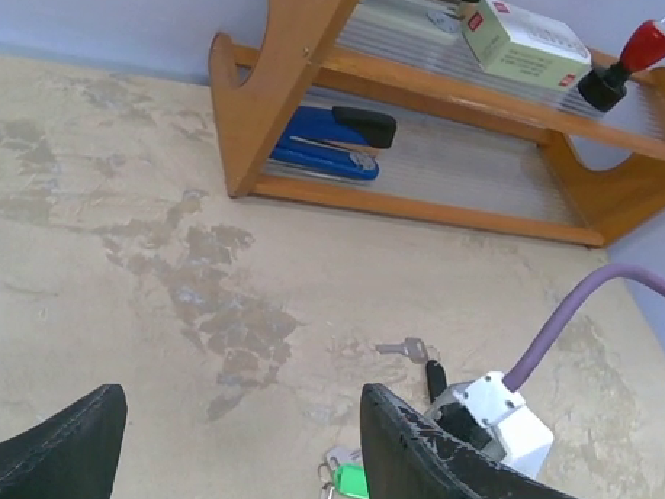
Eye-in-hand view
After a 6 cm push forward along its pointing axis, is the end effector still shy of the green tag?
Yes.
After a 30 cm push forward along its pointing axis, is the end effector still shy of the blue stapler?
Yes.
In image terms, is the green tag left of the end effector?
No.
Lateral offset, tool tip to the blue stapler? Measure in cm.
5.1 cm right.
